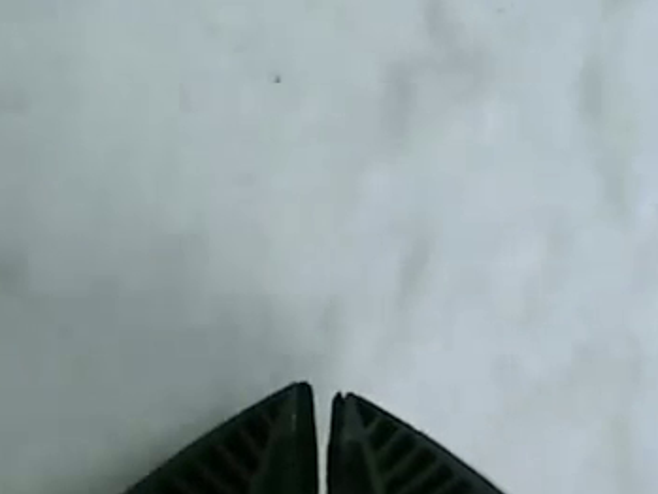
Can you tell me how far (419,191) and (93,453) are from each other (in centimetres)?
6.8

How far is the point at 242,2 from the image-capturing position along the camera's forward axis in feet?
0.475

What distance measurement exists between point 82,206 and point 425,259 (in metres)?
0.056

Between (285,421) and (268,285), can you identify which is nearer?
(285,421)

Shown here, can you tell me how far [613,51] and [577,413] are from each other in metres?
0.064

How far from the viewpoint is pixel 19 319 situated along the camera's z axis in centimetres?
13.6

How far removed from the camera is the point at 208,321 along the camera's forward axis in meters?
0.139

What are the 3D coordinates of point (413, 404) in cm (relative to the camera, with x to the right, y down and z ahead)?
(1.4, 2.7, 14.2)

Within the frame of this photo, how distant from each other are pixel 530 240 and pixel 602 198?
0.015 m

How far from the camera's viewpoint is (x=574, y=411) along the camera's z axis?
146 mm

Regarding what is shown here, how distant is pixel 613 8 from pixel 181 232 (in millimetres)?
85

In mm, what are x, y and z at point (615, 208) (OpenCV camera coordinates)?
(51, -7, 150)

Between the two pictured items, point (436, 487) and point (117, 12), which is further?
point (117, 12)

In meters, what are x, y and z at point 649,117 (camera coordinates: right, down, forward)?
(0.057, -0.023, 0.152)

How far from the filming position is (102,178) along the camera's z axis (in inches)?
5.48

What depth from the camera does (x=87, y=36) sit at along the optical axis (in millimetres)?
141

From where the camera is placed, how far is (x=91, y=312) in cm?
13.7

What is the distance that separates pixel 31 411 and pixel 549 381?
0.086 metres

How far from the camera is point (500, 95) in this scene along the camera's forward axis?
0.149 meters

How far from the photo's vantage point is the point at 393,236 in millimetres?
144

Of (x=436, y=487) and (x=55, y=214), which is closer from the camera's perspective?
(x=436, y=487)
